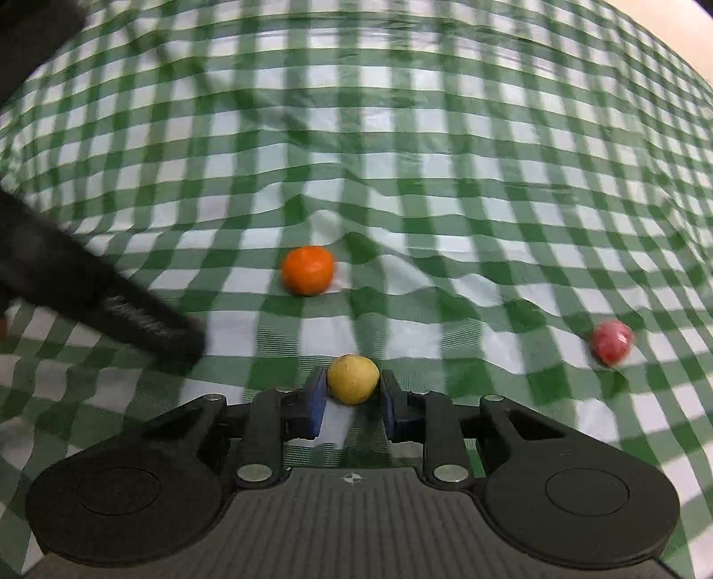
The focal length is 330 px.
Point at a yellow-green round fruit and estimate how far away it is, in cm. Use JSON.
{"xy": [352, 377], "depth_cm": 13.5}
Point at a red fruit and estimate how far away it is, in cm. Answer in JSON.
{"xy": [612, 338], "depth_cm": 17.5}
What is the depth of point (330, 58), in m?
0.312
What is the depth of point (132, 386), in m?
0.149
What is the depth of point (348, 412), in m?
0.141
